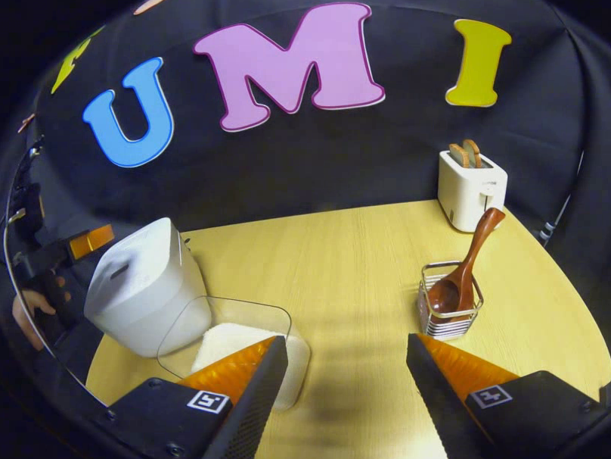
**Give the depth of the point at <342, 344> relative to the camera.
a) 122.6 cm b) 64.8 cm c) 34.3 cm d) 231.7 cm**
c

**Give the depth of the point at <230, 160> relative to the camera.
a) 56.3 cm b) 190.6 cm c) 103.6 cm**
a

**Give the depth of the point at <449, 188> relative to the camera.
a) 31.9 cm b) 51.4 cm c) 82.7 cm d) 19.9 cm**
b

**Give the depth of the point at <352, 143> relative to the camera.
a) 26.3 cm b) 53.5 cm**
b

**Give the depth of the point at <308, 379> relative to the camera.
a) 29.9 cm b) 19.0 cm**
a

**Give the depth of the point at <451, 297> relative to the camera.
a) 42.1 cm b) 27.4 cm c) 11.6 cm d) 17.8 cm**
b

